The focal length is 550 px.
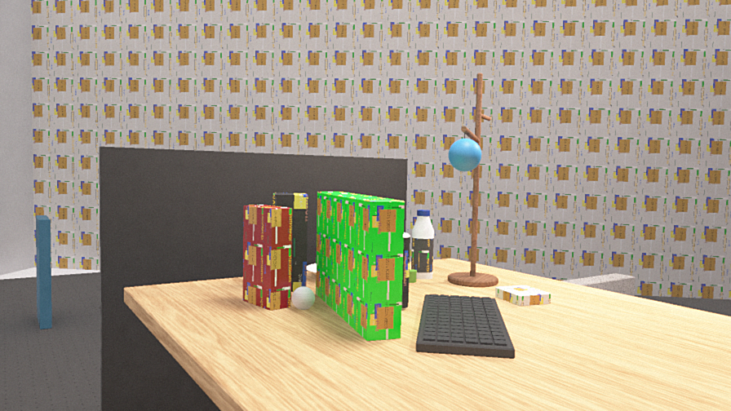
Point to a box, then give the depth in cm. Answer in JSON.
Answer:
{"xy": [268, 256], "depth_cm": 93.9}

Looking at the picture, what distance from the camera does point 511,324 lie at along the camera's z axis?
0.885 meters

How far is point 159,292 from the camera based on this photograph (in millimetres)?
1060

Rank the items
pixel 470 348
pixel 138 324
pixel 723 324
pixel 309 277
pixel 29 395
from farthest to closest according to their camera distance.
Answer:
1. pixel 29 395
2. pixel 138 324
3. pixel 309 277
4. pixel 723 324
5. pixel 470 348

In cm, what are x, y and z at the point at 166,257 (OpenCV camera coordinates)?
(-49.3, 12.8, 135.8)

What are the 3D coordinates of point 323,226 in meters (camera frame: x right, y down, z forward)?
(-0.078, 0.039, 1.018)

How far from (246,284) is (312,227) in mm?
595

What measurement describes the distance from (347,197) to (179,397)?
2.792ft

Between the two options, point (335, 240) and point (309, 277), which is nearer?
point (335, 240)

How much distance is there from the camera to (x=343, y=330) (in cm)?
83.2

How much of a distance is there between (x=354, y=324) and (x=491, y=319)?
0.213 m

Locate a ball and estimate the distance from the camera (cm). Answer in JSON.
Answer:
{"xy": [303, 298], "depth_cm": 93.3}

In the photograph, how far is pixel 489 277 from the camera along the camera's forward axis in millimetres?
1214

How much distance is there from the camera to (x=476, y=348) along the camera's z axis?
0.725 m

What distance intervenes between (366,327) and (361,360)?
0.277ft

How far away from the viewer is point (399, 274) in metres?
0.790

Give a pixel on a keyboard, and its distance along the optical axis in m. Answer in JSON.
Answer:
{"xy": [463, 327], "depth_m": 0.814}

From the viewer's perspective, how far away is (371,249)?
0.774 m

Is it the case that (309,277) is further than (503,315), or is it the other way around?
(309,277)

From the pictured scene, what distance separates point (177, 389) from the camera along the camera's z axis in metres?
1.394
